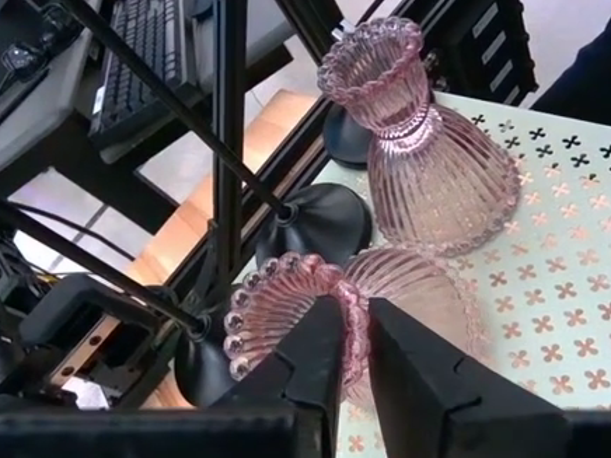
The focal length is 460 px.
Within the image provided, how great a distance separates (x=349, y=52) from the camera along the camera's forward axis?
0.540 ft

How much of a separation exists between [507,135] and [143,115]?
0.491m

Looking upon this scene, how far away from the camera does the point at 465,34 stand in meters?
0.487

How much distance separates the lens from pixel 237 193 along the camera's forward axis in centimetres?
41.1

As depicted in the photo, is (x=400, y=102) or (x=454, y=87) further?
(x=454, y=87)

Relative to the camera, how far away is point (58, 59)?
2.344 feet

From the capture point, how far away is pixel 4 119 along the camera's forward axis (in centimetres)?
68.2

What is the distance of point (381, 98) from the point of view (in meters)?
0.160

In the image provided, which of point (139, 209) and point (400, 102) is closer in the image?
point (400, 102)

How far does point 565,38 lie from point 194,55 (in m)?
0.500

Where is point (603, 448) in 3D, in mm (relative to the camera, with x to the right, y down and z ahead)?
(24, 17, 35)

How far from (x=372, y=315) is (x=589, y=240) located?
12.3cm

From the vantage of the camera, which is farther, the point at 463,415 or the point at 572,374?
the point at 572,374

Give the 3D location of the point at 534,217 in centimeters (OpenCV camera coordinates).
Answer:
(9.7, -0.5, 18.9)

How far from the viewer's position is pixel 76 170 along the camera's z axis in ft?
2.148

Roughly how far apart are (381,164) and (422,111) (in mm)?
28

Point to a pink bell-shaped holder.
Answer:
(356, 342)

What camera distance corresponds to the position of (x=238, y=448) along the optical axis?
0.035 metres
